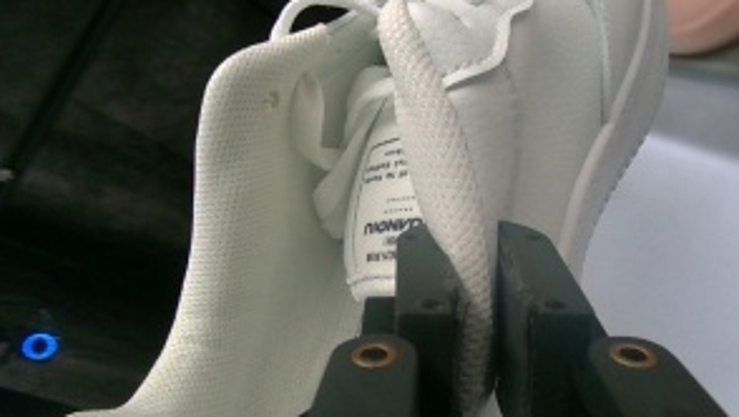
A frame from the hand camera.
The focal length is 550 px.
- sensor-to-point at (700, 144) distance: 0.31 metres.
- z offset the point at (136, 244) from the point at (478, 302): 1.21 metres.
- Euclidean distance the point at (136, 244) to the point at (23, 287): 0.25 metres.
